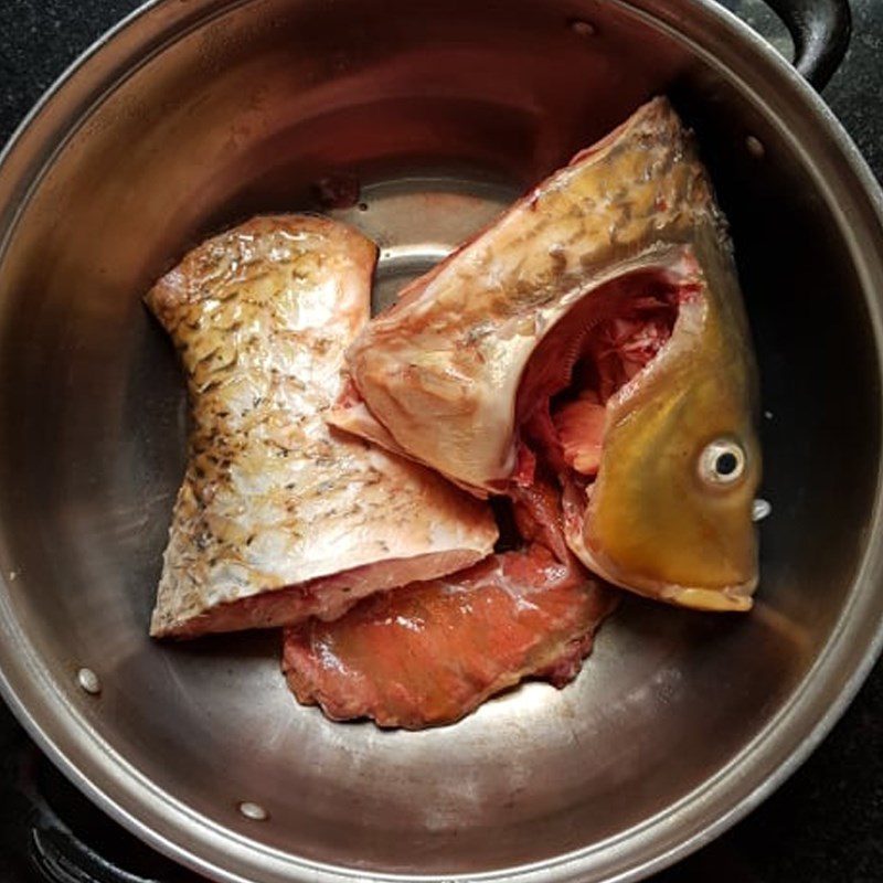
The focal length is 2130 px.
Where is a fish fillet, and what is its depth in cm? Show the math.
Pixel: (282, 447)
Edge pixels: (252, 222), (318, 616)
Span in the image = sqrt((318 - 252)^2 + (616 - 222)^2) = 399 px
Actual span ≈ 13.5 cm
Distance = focal length * actual span / span in the image = 2130 * 13.5 / 399 = 72.1 cm
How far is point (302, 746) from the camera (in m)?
0.746
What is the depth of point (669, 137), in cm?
69.3
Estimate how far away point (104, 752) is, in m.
0.700
